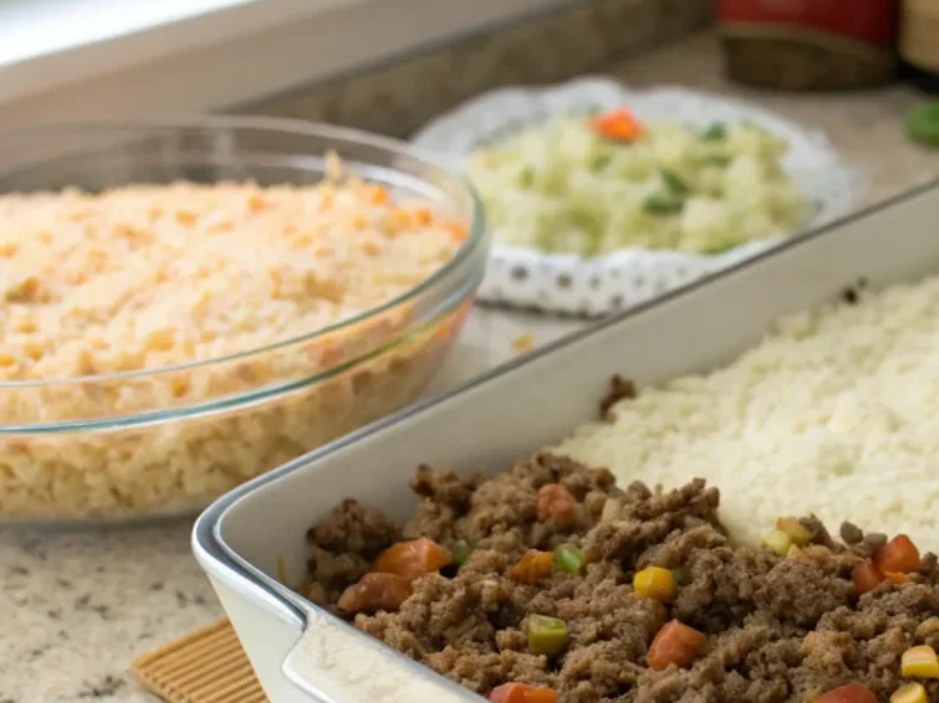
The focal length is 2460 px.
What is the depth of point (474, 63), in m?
1.19
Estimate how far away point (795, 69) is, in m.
1.23
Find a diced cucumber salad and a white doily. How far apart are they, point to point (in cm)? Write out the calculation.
Diced cucumber salad: at (636, 187), depth ≈ 103.4 cm
White doily: at (624, 265), depth ≈ 97.9 cm
Gap across the image ≈ 3.7 cm
Depth gap = 103.4 - 97.9 = 5.5 cm
Distance = sqrt(gap across the image^2 + depth gap^2) = sqrt(3.7^2 + 5.5^2) = 6.6 cm
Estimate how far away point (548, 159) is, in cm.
105.4
